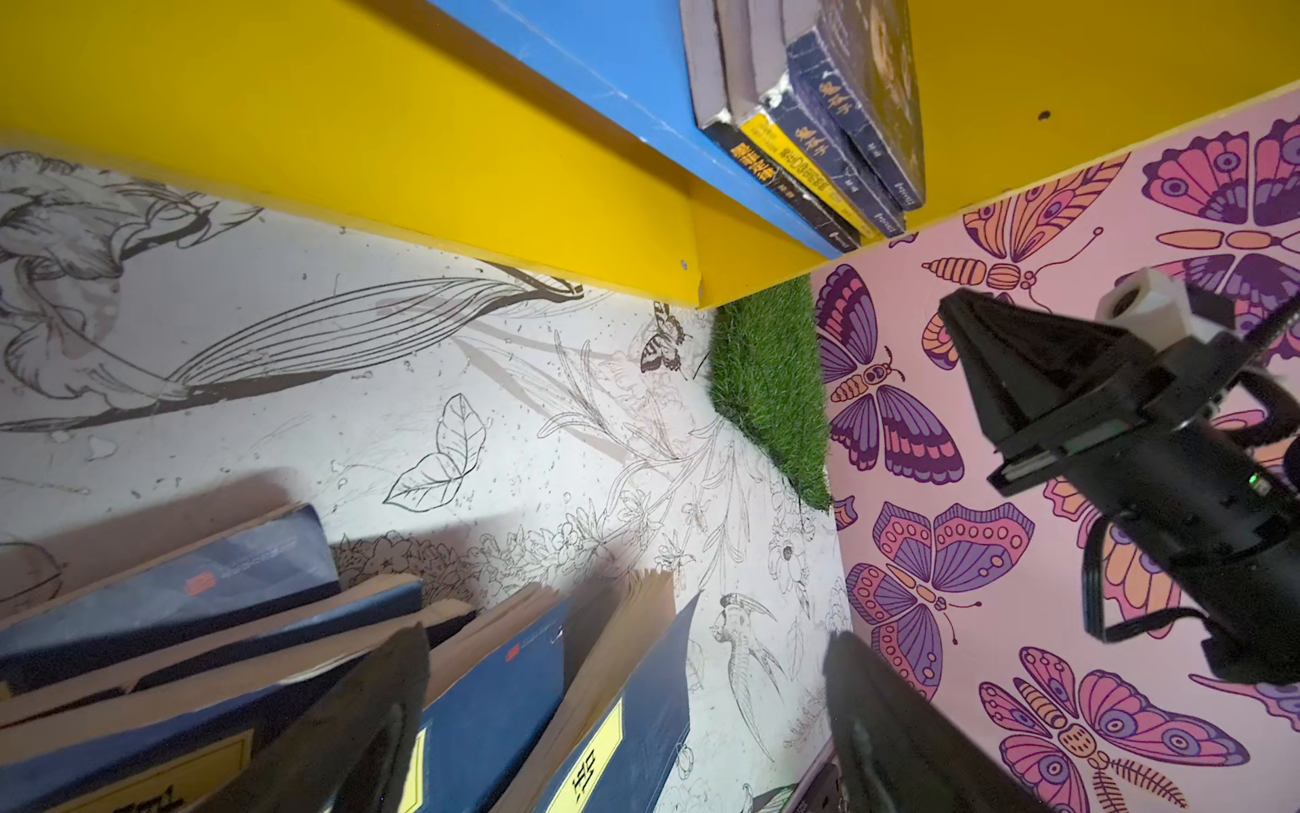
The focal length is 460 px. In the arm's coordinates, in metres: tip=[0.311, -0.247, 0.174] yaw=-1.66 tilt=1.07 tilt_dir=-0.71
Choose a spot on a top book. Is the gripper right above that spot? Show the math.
Top book: pixel (846, 38)
Spot straight below the gripper: (371, 616)
Offset right in the image ~ 0.098 m
Offset up in the image ~ 0.227 m
Image right, in the arm's axes = (cos(yaw), sin(yaw)) = (cos(-1.66), sin(-1.66)) = (-0.089, -0.996)
Image up, in the arm's axes = (-sin(yaw), cos(yaw)) = (0.996, -0.089)
Move = offset right * image right + offset up * image up = 0.098 * (-0.089, -0.996) + 0.227 * (0.996, -0.089) = (0.217, -0.118) m
Target = tip + move = (0.311, -0.247) + (0.217, -0.118) = (0.528, -0.365) m
Distance to move = sqrt(0.217**2 + (-0.118)**2) = 0.247 m
Lined up (within 0.02 m)? 0.247 >= 0.02, so no
